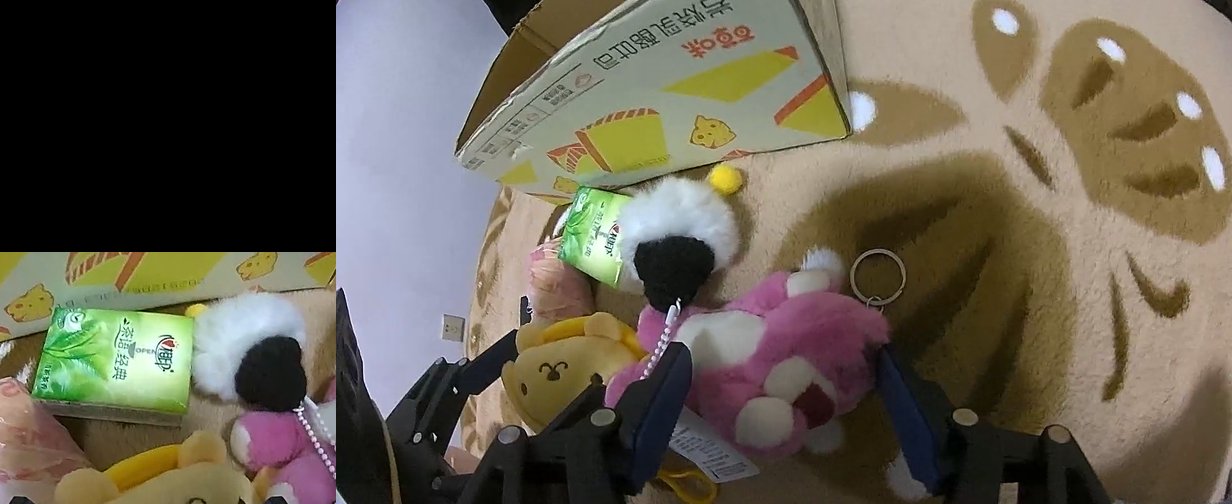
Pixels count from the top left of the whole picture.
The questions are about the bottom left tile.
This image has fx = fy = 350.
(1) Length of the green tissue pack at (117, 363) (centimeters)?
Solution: 7.3 cm
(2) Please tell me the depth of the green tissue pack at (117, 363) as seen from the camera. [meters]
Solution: 0.159 m
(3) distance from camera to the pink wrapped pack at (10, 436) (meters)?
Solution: 0.148 m
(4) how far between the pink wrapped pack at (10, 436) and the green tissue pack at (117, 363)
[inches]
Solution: 2.3 in
